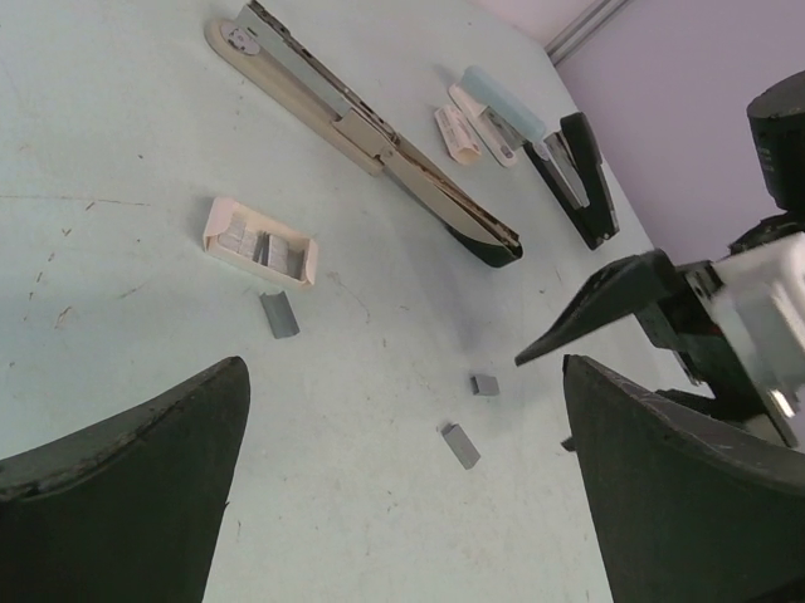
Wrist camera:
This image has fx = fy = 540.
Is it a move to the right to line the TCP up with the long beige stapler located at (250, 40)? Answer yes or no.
no

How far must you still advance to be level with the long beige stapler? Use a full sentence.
The fingertips would draw level with the long beige stapler after a forward move of 29.1 centimetres.

